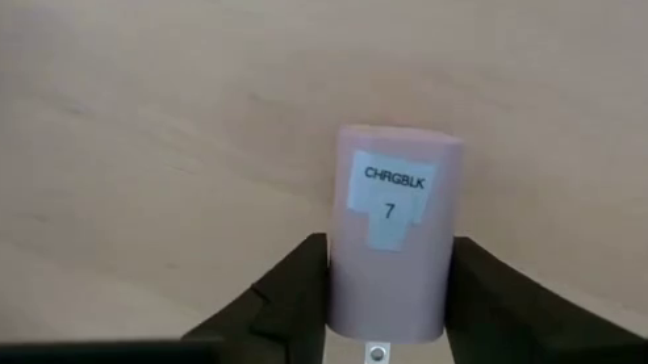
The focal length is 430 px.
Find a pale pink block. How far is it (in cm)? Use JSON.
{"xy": [388, 284], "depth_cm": 8.9}
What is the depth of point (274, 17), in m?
0.125
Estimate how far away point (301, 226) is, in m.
0.135
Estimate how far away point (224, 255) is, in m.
0.137
